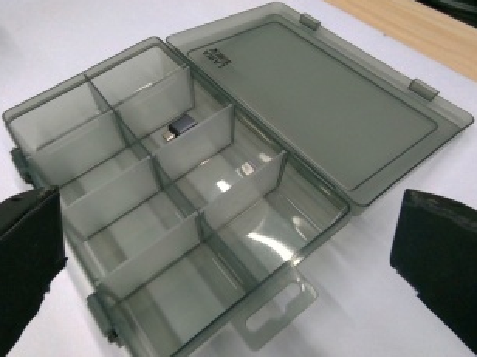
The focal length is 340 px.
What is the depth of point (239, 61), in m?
0.29
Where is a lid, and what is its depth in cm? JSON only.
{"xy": [363, 121], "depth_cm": 24.8}
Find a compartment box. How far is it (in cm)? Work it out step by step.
Position in the image: (168, 200)
Opposite edges: (78, 257), (420, 82)
Size in pixels = √((420 - 78)² + (257 - 82)²) = 384 px
Actual size ≈ 27.8 cm
Depth = focal length × actual size / size in pixels = 340 × 27.8 / 384 = 24.6 cm
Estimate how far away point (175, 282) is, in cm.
20.2
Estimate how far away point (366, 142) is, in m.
0.24
